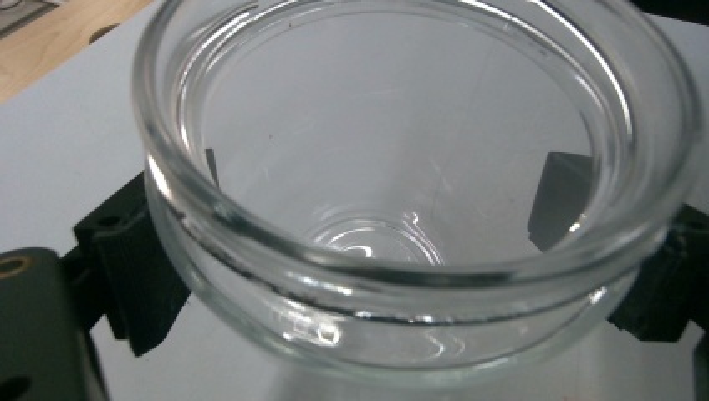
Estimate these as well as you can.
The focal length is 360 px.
**Question:** How far do you reckon the spot at (621,261) is from the jar at (418,182) in centimeters?
**Answer:** 12.3

**Question:** Could you tell me how far apart the spot at (57,141) and the spot at (403,243) really are in centimeters?
**Answer:** 23.2

**Question:** If I'm looking through this camera, how far away is the jar at (418,182) in centimeters?
**Answer:** 18.9

**Question:** What's the depth of the spot at (59,111) in this frame in centimeters?
**Answer:** 24.8

**Question:** Along the viewing direction, how far away is the spot at (321,214) in centimeters?
**Answer:** 18.5

